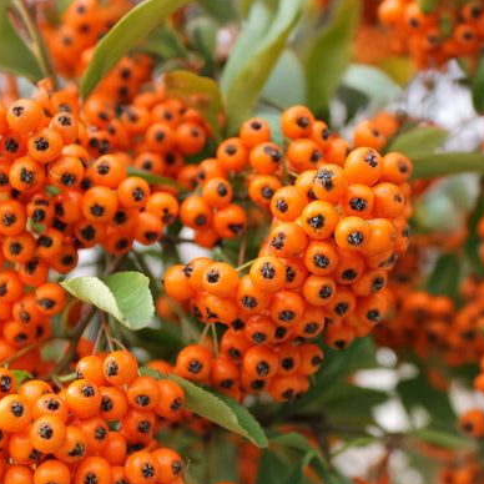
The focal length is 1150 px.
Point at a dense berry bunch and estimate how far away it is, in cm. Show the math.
Position in the image: (295, 252)
Edge pixels: (227, 392), (367, 122)
Apparent span = sqrt((367 - 227)**2 + (392 - 122)**2) = 304 px
True span ~ 5.9 cm
Distance from the camera = focal length * true span / apparent span = 1150 * 5.9 / 304 = 22.3 cm
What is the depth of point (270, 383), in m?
0.235
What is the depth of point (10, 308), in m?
0.233
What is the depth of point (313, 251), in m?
0.212
